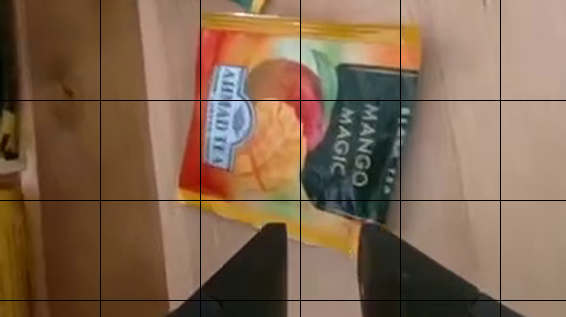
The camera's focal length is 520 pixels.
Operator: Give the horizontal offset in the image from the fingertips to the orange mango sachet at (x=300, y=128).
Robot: For the orange mango sachet at (x=300, y=128): 0.002 m to the left.
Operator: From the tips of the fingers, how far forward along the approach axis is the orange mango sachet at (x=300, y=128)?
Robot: 0.053 m forward.
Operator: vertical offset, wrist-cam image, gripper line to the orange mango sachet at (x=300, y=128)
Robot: Offset is 0.014 m up.
